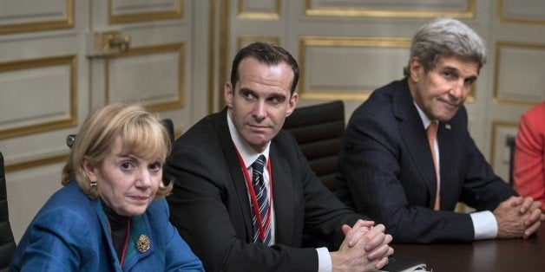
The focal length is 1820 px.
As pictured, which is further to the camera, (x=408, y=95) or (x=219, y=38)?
(x=219, y=38)

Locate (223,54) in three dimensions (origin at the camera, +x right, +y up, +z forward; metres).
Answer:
(-0.28, 0.47, 10.40)

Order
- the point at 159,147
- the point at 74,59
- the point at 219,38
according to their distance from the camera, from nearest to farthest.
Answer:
1. the point at 159,147
2. the point at 74,59
3. the point at 219,38

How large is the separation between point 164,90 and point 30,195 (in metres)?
1.62

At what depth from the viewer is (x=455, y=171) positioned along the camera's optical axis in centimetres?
653

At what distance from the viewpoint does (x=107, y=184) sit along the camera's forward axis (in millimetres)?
4219

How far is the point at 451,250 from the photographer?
5.52 metres

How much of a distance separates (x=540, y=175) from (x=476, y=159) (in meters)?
0.40

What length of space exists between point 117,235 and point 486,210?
251 centimetres

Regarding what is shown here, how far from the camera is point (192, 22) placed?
1023 cm

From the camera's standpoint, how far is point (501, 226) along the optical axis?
229 inches

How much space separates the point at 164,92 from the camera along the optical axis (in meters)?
9.96

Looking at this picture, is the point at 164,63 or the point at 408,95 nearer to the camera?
the point at 408,95

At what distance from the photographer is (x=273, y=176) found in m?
5.44

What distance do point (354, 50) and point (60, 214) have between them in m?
6.54

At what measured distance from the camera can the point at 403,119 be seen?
20.9 feet

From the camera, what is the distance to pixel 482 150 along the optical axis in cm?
1047

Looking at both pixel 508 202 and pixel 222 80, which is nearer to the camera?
pixel 508 202

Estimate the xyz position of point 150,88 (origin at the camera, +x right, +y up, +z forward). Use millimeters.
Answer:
(-655, 254, 9766)

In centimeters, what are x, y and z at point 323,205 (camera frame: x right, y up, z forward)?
(16, -22, 576)

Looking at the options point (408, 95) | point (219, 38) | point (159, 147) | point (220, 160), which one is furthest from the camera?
point (219, 38)

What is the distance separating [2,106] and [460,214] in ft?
9.56

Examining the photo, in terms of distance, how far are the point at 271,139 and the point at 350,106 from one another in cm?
525
